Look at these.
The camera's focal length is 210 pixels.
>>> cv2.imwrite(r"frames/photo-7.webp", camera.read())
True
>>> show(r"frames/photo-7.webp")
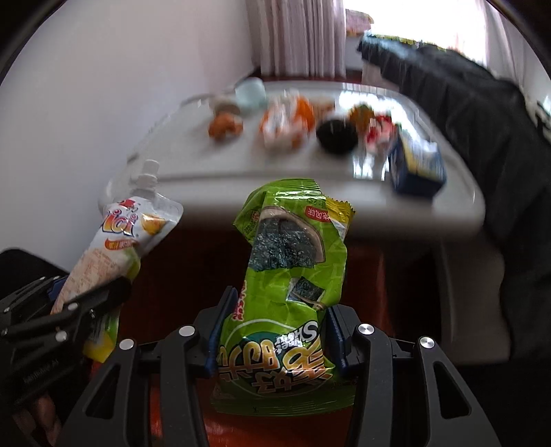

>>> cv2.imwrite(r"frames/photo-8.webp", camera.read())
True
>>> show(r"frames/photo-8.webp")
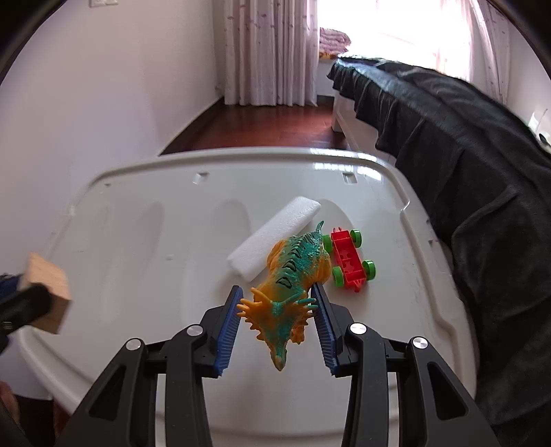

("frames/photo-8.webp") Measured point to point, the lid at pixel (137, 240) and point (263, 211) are 0.170 m apart.
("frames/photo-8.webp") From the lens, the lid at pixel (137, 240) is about 0.232 m away.
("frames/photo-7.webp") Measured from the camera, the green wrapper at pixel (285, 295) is 0.085 m away.
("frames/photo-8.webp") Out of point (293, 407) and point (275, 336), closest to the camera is point (275, 336).
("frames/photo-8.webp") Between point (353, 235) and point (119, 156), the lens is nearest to point (353, 235).
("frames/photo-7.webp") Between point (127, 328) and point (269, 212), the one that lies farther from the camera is point (127, 328).
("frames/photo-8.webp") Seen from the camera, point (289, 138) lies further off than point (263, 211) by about 0.951 m.
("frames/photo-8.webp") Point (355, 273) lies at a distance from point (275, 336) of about 0.116 m.
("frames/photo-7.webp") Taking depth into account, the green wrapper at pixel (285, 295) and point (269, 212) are 0.038 m apart.
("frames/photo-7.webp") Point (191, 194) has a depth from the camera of 0.243 m.
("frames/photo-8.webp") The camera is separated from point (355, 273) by 0.180 m.
